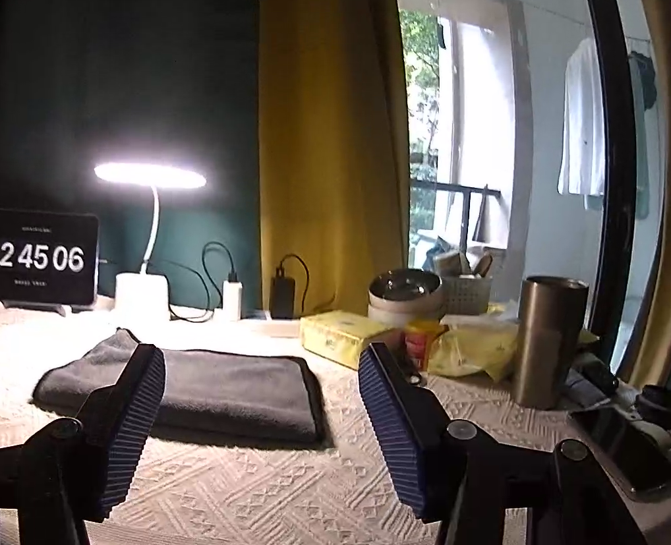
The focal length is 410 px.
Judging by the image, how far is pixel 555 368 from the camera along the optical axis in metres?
0.42

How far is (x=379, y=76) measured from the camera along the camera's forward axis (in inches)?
25.60

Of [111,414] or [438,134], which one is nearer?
[111,414]

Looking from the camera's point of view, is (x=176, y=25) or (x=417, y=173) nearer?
(x=176, y=25)

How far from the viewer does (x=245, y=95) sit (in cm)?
65.1

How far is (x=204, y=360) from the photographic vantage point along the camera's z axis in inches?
19.74

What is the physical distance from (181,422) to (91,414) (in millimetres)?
305

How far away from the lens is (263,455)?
333 millimetres

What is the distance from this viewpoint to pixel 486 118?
239.3 cm

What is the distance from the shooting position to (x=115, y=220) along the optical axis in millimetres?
675

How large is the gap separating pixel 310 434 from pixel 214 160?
50.0 cm

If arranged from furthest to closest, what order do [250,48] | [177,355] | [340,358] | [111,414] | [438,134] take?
[438,134] > [250,48] > [340,358] > [177,355] > [111,414]

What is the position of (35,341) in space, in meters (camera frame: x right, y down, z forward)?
(-0.413, 0.108, 0.451)

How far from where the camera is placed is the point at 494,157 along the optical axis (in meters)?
2.40

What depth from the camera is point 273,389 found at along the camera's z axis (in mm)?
452

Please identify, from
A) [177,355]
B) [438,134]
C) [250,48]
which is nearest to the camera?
[177,355]

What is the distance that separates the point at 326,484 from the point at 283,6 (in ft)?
2.42

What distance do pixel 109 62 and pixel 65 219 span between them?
0.31 m

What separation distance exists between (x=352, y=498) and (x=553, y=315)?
0.30 m

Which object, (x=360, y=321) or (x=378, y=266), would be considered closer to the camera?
(x=360, y=321)

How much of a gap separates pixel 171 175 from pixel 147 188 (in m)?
0.18

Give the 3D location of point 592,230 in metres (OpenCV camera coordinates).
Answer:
(1.708, -0.228, 2.266)

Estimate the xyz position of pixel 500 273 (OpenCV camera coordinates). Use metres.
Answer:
(1.053, 0.022, 2.430)
